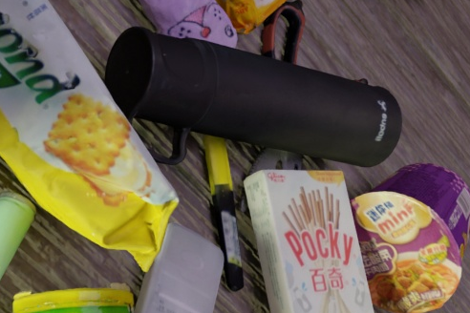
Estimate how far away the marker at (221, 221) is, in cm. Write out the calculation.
Edges: (215, 136), (234, 291)
Physical size across the line of sight ≈ 11.8 cm
Size in the image = √((234 - 215)² + (291 - 136)²) = 156 px
Focal length ≈ 880 px
Depth = focal length × physical size / size in the image = 880 × 11.8 / 156 = 66.6 cm
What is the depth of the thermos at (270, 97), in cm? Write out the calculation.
Edges: (105, 67), (401, 134)
Physical size across the line of sight ≈ 22.7 cm
Size in the image = √((401 - 105)² + (134 - 67)²) = 303 px
Depth = focal length × physical size / size in the image = 880 × 22.7 / 303 = 65.9 cm
